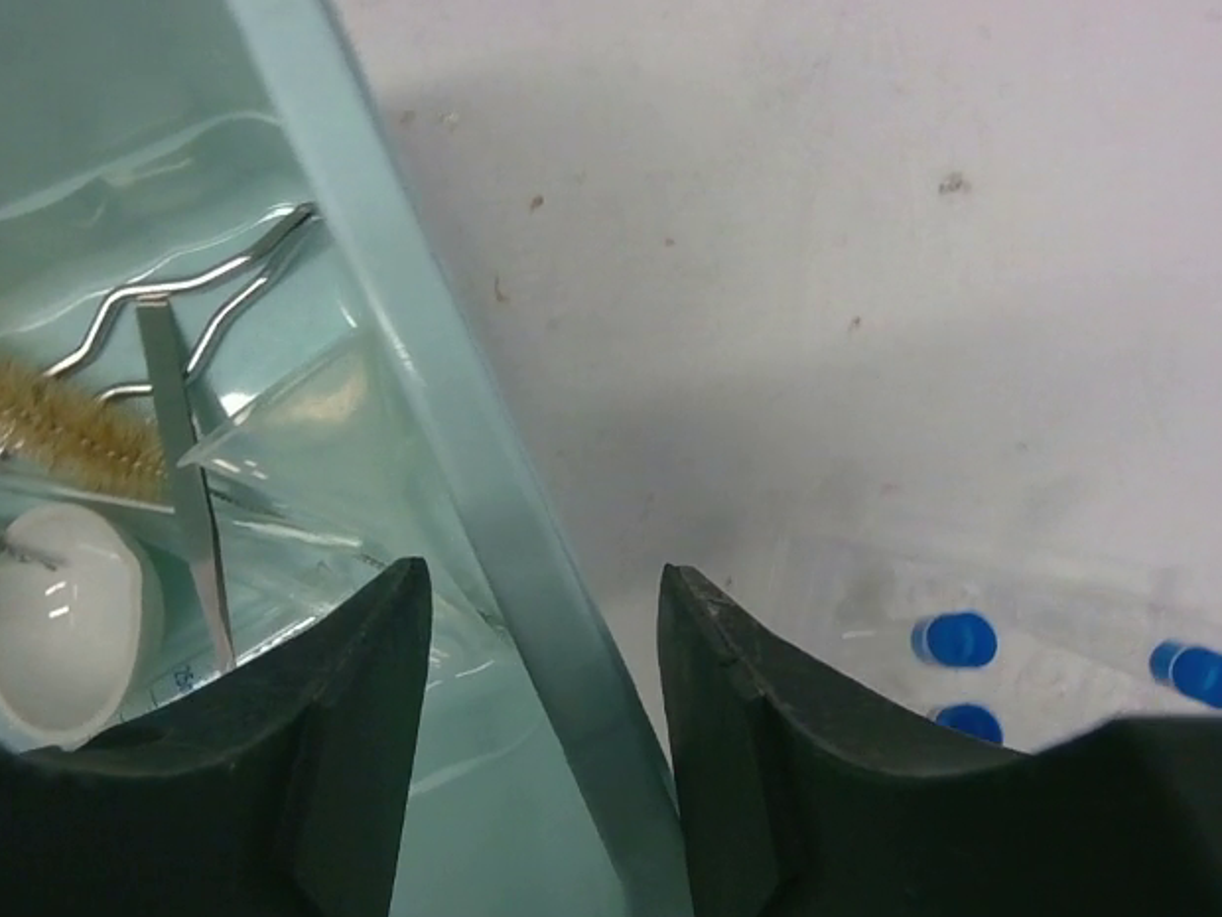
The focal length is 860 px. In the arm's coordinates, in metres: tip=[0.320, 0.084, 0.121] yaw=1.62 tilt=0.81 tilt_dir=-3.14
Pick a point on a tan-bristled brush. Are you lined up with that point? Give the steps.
Tan-bristled brush: pixel (20, 409)
Spot straight below the gripper: (540, 576)
Offset right in the picture: about -0.153 m
Offset up in the picture: about 0.030 m
Picture right, in the arm's axes = (cos(yaw), sin(yaw)) = (cos(1.62), sin(1.62)) = (-0.049, 0.999)
Picture up, in the arm's axes = (-sin(yaw), cos(yaw)) = (-0.999, -0.049)
Move = offset right * picture right + offset up * picture up = -0.153 * (-0.049, 0.999) + 0.030 * (-0.999, -0.049) = (-0.022, -0.154) m
Target = tip + move = (0.320, 0.084) + (-0.022, -0.154) = (0.298, -0.070) m
Length of the move = sqrt((-0.022)^2 + (-0.154)^2) = 0.156 m
Lined up (within 0.02 m)? 0.156 >= 0.02, so no
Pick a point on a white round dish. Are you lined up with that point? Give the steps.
White round dish: pixel (73, 616)
Spot straight below the gripper: (540, 576)
Offset right in the picture: about -0.140 m
Offset up in the picture: about -0.033 m
Picture right, in the arm's axes = (cos(yaw), sin(yaw)) = (cos(1.62), sin(1.62)) = (-0.049, 0.999)
Picture up, in the arm's axes = (-sin(yaw), cos(yaw)) = (-0.999, -0.049)
Move = offset right * picture right + offset up * picture up = -0.140 * (-0.049, 0.999) + (-0.033) * (-0.999, -0.049) = (0.040, -0.138) m
Target = tip + move = (0.320, 0.084) + (0.040, -0.138) = (0.360, -0.054) m
Length of the move = sqrt(0.040^2 + (-0.138)^2) = 0.144 m
Lined up (within 0.02 m)? 0.144 >= 0.02, so no
